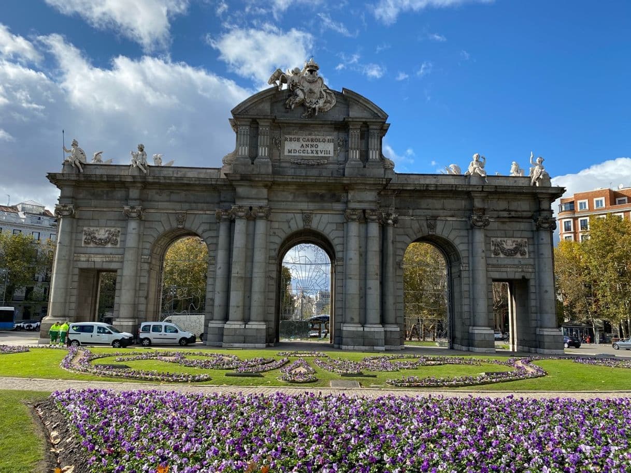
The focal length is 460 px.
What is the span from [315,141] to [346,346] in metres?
14.4

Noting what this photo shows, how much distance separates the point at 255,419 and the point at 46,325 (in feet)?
89.4

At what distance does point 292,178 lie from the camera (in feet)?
101

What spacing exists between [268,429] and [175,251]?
175ft

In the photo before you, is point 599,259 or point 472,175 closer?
point 472,175

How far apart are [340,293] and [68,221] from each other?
785 inches

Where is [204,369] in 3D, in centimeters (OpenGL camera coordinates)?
(-463, -555, -1898)

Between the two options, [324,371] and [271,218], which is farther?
[271,218]

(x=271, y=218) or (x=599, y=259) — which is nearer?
(x=271, y=218)

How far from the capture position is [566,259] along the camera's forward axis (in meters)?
63.4

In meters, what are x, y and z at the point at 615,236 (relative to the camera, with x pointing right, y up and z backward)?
(36.80, 0.03, -56.00)

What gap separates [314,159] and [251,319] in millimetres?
11855

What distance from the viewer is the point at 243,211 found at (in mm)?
30797

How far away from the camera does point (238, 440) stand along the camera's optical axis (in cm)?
847

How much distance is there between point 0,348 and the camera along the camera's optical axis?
25.5 meters

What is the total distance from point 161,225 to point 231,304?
8.22 metres

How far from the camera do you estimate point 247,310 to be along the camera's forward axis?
3036 centimetres

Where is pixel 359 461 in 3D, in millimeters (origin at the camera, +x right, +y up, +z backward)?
(741, -3808, -7715)

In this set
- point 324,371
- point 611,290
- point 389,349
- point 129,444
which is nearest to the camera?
point 129,444

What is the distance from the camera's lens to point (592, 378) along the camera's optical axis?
1836cm

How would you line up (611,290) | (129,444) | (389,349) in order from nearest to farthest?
(129,444)
(389,349)
(611,290)

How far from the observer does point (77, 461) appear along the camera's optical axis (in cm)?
836

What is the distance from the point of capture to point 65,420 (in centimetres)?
1056
